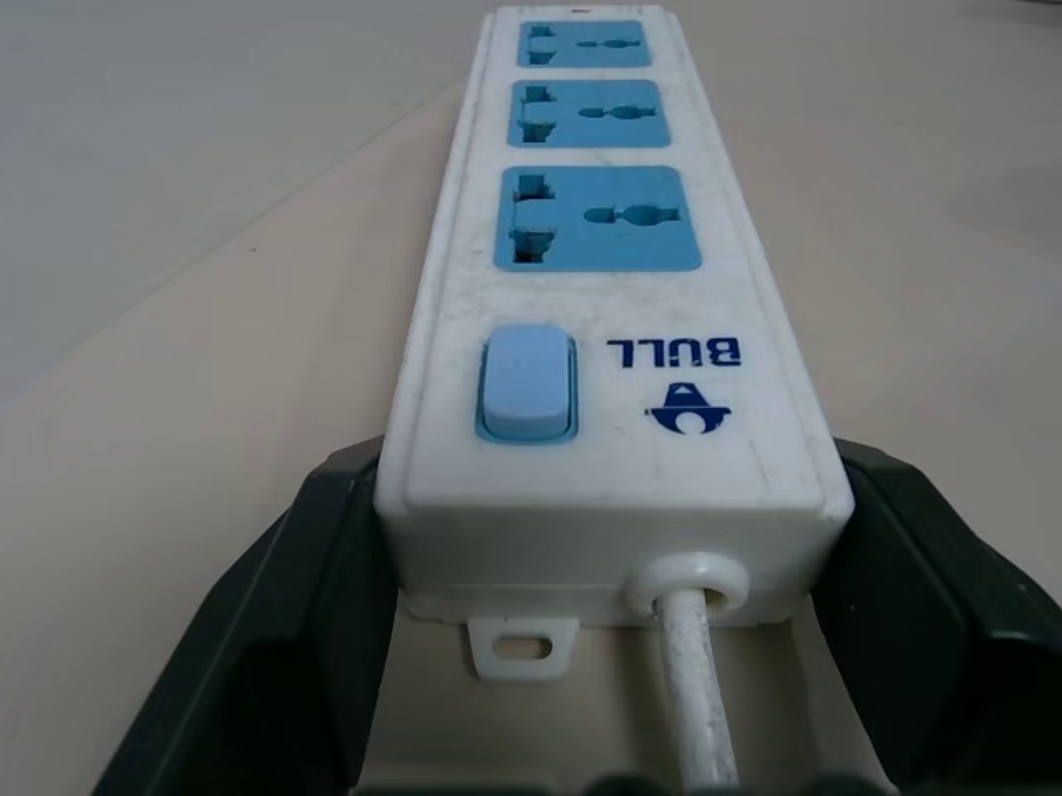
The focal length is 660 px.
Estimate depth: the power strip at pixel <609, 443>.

Around 7.7 cm.

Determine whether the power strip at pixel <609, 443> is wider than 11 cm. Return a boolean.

False

